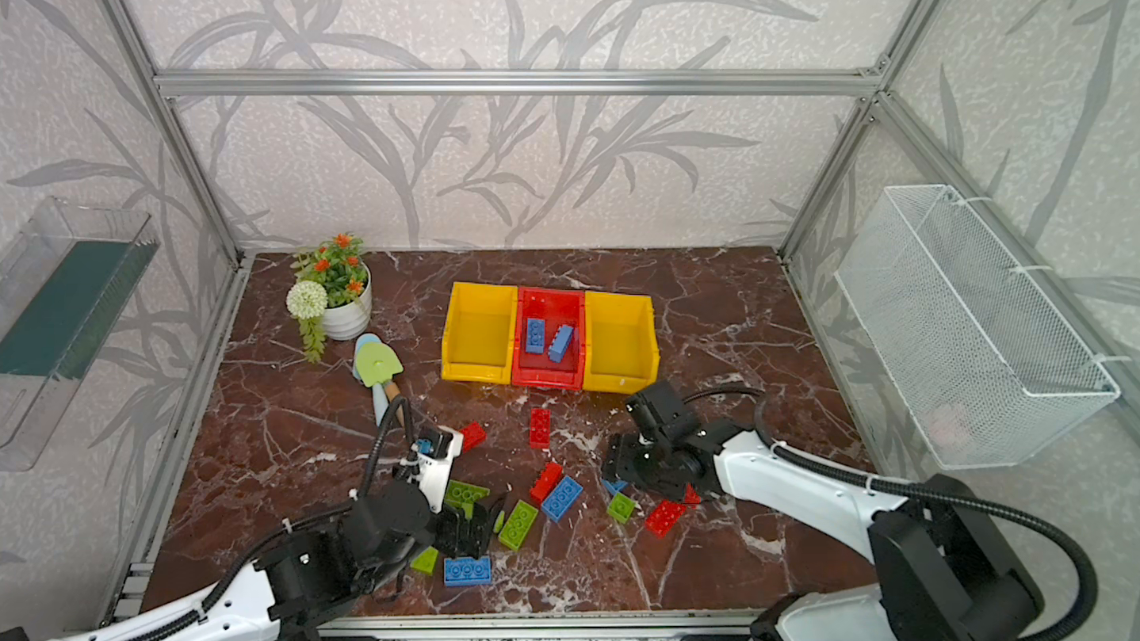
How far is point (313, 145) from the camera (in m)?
1.072
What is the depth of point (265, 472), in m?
0.922
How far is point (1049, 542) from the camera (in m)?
0.422
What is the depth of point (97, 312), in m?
0.658
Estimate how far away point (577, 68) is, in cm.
96.6
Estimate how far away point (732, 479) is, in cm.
61.1
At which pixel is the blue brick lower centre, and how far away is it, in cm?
(557, 505), 87.2 cm
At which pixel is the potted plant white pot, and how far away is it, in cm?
(329, 299), 98.1 cm
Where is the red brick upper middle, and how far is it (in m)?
(540, 417), 0.975 m
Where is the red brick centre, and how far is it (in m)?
(552, 473), 0.907 m
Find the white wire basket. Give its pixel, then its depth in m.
(1004, 387), 0.621 m
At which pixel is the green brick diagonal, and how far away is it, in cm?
(520, 522), 85.1 cm
